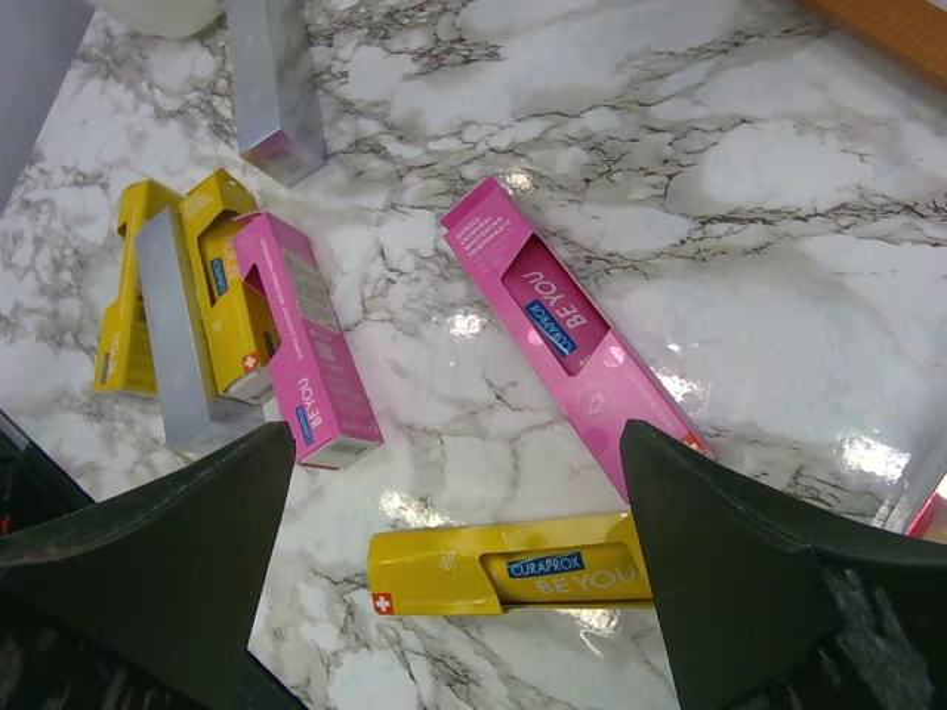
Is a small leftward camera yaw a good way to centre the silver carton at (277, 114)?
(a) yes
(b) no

a

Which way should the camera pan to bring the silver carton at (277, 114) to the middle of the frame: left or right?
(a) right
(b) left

b

